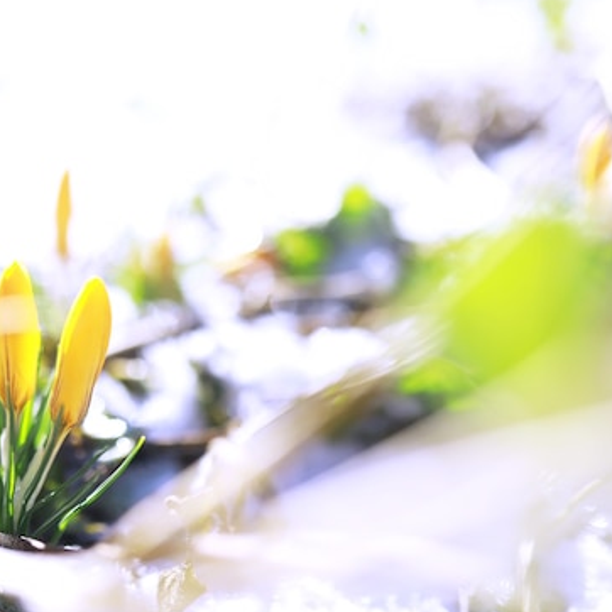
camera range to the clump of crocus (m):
0.311
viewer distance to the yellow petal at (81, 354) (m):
0.290
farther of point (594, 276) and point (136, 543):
point (594, 276)
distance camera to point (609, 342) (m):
0.382
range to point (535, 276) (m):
0.372
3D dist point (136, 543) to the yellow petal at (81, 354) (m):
0.056
